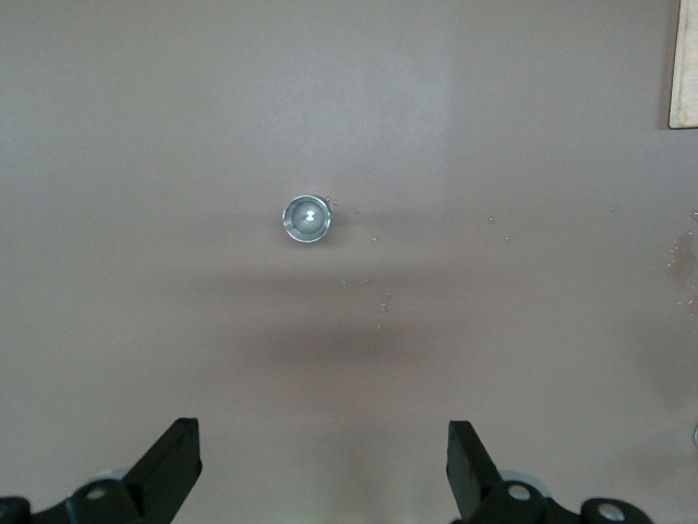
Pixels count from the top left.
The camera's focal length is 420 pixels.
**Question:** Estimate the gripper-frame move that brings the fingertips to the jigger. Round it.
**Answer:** Left by 5 centimetres, then up by 9 centimetres, then forward by 39 centimetres

